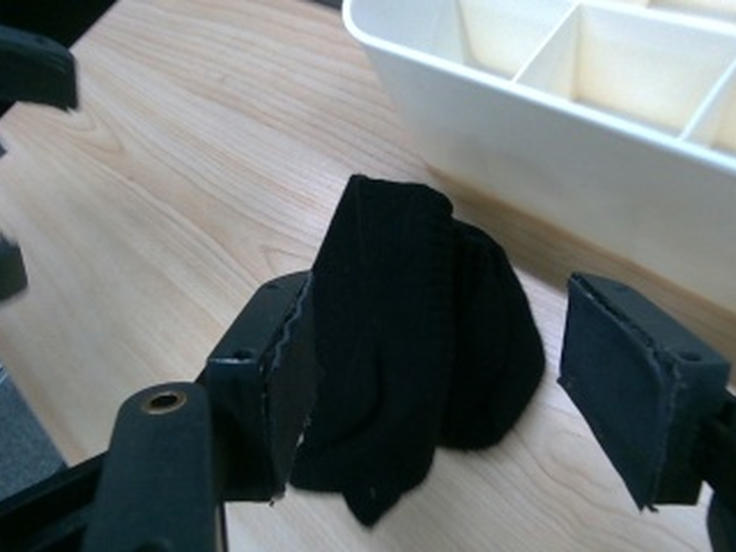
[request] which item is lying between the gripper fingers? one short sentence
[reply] A folded piece of dark knit fabric, like a sock, is between the fingers.
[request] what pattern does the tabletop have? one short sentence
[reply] It has a light wood grain pattern.
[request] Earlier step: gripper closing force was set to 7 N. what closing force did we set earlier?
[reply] 7 N
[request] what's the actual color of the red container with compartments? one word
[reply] White
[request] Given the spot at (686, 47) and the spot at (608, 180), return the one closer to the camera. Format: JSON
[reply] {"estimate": "spot at (608, 180)"}
